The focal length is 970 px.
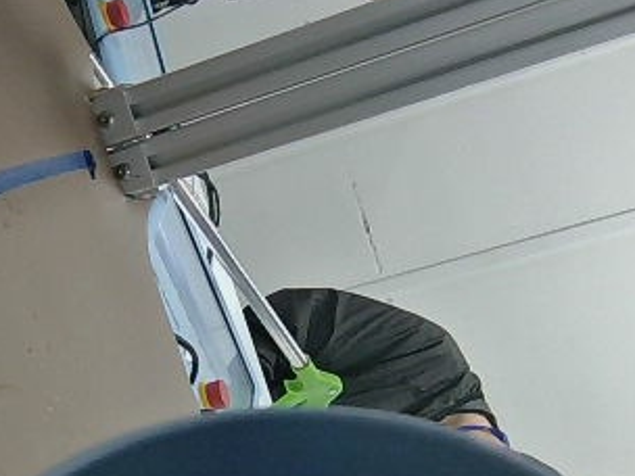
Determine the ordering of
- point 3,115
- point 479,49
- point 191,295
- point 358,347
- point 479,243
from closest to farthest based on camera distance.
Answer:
point 3,115, point 479,49, point 191,295, point 358,347, point 479,243

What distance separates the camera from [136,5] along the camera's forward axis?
1.09 meters

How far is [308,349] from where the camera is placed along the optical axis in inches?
60.75

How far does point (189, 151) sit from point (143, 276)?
8.2 centimetres

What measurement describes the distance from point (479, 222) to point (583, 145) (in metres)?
0.30

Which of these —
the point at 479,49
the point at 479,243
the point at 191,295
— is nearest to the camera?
the point at 479,49

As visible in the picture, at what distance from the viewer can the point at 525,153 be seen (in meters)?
2.47

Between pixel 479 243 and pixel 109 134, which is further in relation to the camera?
pixel 479 243

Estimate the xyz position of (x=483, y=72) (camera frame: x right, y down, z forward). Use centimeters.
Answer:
(9.0, -9.1, 55.9)

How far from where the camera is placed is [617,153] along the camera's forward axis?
2.46m

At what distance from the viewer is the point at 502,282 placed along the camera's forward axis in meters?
2.52

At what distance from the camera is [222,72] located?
1.854ft

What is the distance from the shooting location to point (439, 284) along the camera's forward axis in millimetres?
2524

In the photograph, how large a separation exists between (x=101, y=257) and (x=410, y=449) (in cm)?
38.8

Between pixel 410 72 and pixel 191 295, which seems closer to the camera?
pixel 410 72

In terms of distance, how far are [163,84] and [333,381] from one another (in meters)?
0.69

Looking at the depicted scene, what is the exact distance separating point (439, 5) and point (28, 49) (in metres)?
0.23

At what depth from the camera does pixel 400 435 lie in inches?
6.40

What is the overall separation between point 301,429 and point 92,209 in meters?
0.40

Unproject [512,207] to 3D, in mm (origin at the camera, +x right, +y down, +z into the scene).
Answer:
(477, -71, 2487)

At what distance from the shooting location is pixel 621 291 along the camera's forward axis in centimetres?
250.5

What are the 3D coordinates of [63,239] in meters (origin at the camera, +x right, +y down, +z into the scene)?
(-0.128, 0.000, 0.481)
